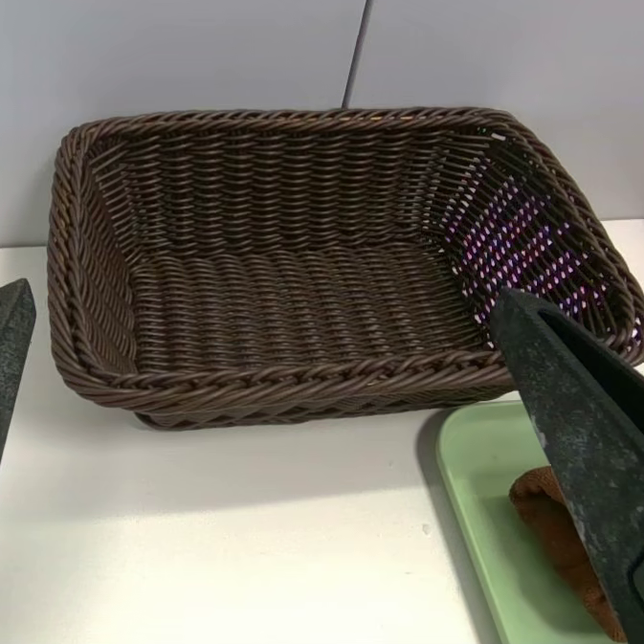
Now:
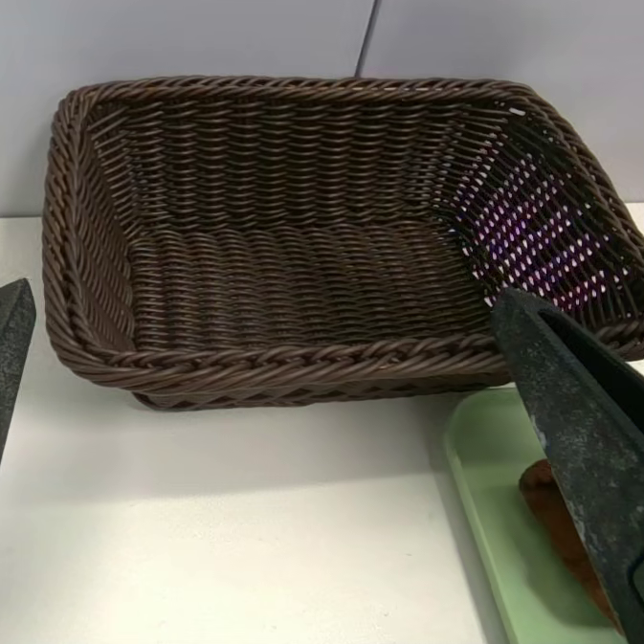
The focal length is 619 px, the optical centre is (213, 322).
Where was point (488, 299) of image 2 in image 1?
[478, 316]
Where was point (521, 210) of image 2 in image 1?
[505, 230]
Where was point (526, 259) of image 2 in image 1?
[512, 277]
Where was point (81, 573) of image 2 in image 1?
[88, 588]
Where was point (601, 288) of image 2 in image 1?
[582, 304]
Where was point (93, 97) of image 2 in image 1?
[94, 133]
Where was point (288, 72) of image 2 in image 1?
[279, 105]
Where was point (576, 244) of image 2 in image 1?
[558, 262]
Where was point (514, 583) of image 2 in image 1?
[507, 591]
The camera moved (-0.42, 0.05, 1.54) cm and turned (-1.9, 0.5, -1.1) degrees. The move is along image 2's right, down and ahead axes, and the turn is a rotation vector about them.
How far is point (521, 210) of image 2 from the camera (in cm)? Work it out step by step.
In image 1: (505, 230)
Lens distortion: small
With the camera's turn undone = (505, 230) rotated by (1.9, -0.5, 1.1) degrees = (502, 215)
Shift in x = 502 - 521 = -19 px
Pixels from centre = 502 - 213 = 289 px
Depth = (focal length × move right - pixels from centre × move ahead) / shift = (619 × (-0.42) - 289 × 1.54) / (-19) = (-259.98 - 445.06) / (-19) = -705.04 / (-19) = 37.1 cm
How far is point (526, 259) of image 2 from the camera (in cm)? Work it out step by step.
In image 1: (512, 277)
Lens distortion: small
With the camera's turn undone = (512, 277) rotated by (1.9, -0.5, 1.1) degrees = (507, 262)
Shift in x = 507 - 526 = -19 px
Pixels from centre = 507 - 213 = 294 px
Depth = (focal length × move right - pixels from centre × move ahead) / shift = (619 × (-0.42) - 294 × 1.54) / (-19) = (-259.98 - 452.76) / (-19) = -712.74 / (-19) = 37.5 cm
